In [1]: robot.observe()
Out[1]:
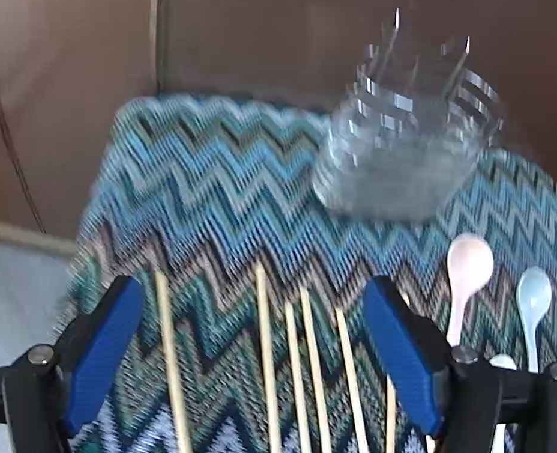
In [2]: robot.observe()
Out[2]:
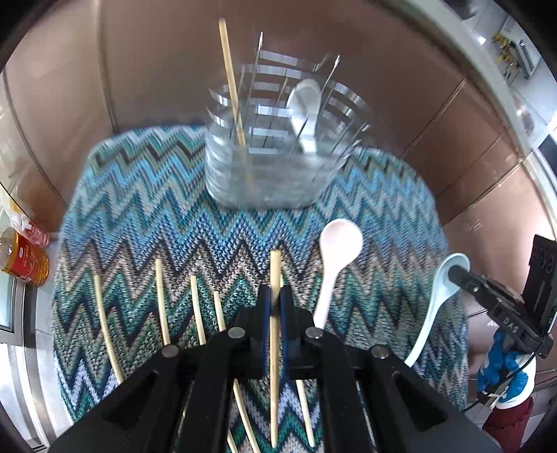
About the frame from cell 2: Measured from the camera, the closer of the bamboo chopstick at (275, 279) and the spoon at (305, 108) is the bamboo chopstick.
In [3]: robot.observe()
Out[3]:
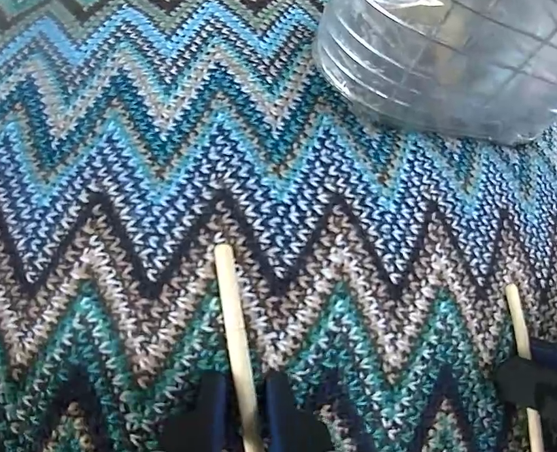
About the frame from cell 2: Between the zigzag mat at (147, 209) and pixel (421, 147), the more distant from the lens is pixel (421, 147).
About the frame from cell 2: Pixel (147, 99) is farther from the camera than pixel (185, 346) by 6.3 cm.
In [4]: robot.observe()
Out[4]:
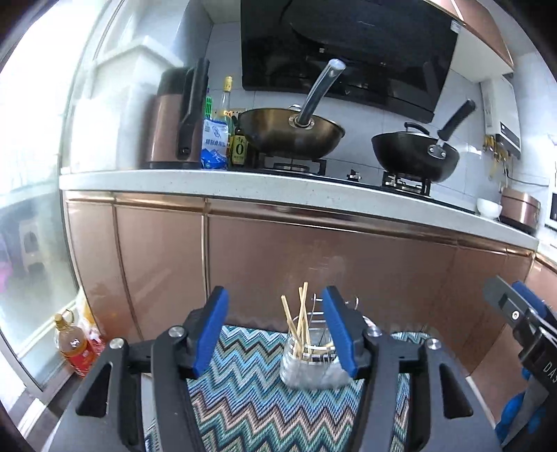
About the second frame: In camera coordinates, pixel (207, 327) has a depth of 17.2 cm.
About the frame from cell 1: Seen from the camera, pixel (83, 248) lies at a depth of 24.8 cm.
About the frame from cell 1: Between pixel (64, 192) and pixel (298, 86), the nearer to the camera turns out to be pixel (298, 86).
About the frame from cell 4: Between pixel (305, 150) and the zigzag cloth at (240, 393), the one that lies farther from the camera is pixel (305, 150).
